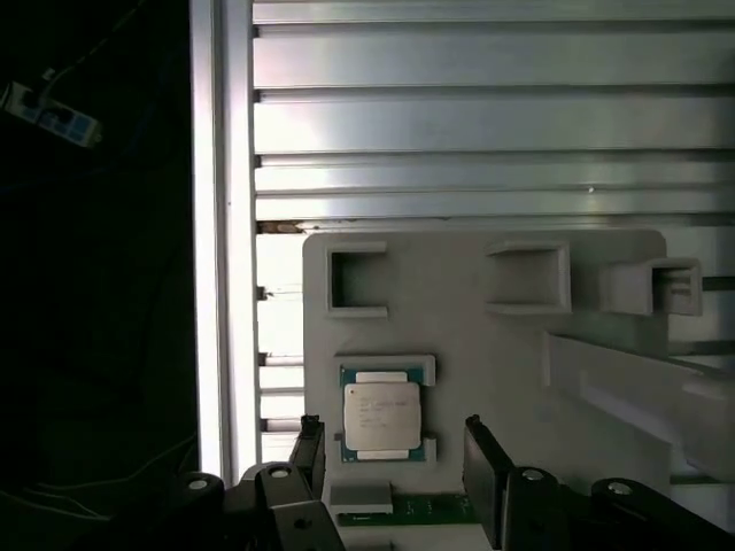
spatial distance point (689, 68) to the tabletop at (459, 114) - 0.14m
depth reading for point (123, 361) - 1.08m
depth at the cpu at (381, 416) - 0.25m
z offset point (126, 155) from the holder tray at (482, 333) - 0.81m
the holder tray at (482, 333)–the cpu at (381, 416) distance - 0.08m
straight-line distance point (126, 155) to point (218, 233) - 0.98m
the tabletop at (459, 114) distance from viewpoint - 0.28m
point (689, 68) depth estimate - 0.27m
